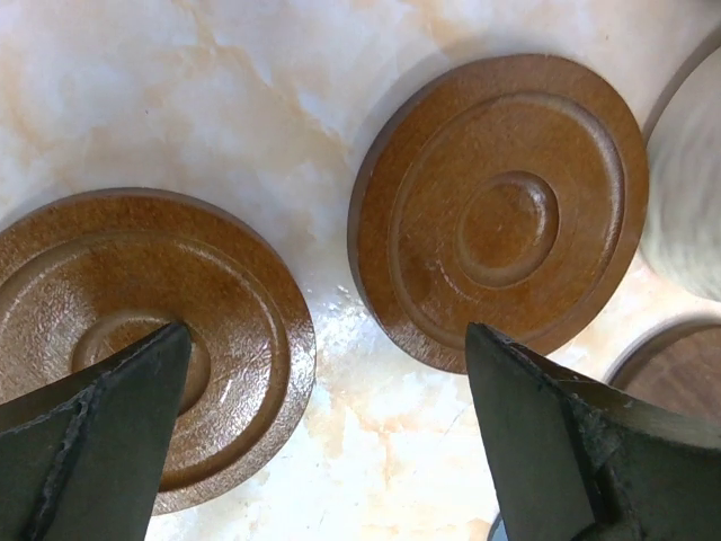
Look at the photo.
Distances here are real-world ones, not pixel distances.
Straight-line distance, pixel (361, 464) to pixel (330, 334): 6 cm.
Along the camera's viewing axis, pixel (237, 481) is 17 cm out.
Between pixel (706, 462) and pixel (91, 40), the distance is 15 cm.
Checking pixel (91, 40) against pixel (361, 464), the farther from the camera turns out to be pixel (361, 464).
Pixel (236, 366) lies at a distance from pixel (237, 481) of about 5 cm.
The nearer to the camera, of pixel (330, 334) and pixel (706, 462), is pixel (706, 462).
